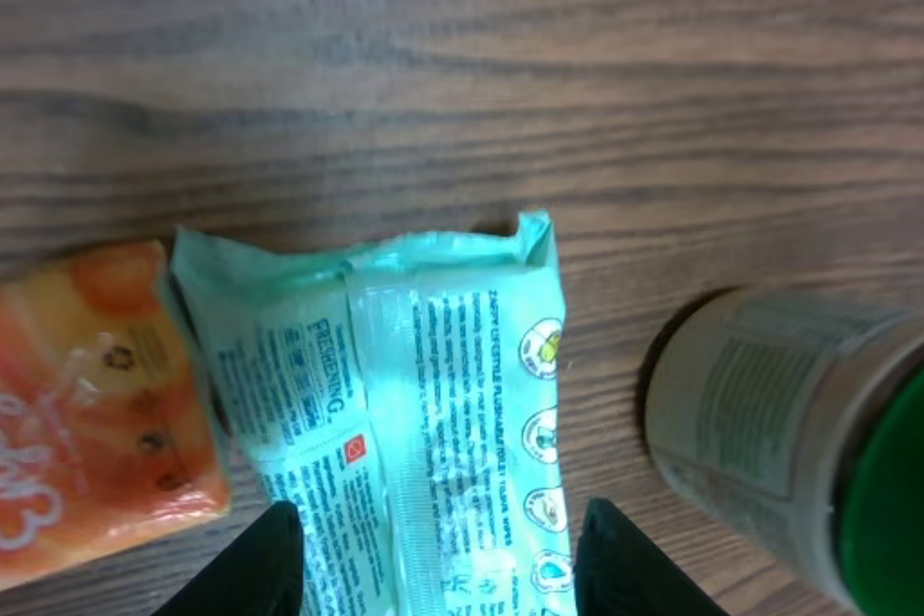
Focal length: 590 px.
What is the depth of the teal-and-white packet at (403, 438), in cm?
12.7
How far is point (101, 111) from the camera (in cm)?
11.5
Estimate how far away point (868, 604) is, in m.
0.108
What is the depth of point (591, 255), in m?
0.152
